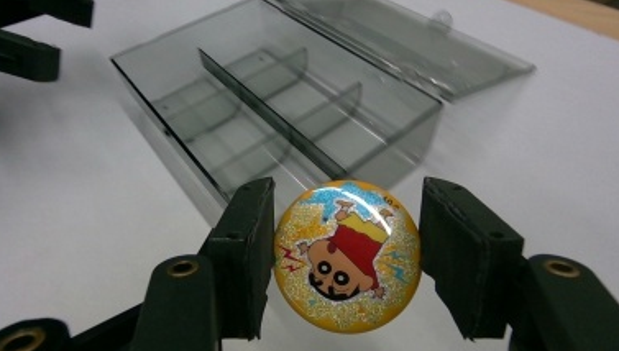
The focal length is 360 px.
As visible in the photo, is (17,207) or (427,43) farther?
(427,43)

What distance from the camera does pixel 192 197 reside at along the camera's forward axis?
0.720 ft

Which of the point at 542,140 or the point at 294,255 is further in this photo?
the point at 542,140

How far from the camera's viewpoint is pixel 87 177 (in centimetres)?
23.6

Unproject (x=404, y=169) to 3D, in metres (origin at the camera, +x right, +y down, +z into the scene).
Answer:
(0.059, -0.003, 0.218)

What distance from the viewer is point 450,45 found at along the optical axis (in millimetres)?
292

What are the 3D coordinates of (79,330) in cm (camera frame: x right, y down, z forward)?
(-11.1, 7.5, 17.2)

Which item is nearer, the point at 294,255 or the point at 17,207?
the point at 294,255

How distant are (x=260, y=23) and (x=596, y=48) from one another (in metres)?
0.273

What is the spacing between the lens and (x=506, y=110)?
246 mm

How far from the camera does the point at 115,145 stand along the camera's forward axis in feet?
0.834

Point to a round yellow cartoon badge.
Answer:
(347,256)

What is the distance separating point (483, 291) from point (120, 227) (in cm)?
20.2

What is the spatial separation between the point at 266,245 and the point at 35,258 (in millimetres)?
185

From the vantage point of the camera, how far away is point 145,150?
0.816ft

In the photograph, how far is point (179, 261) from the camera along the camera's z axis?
6.9 cm

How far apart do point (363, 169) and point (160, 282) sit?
0.132 m

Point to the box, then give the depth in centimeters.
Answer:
(281,100), 26.7 centimeters

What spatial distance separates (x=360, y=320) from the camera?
82 mm
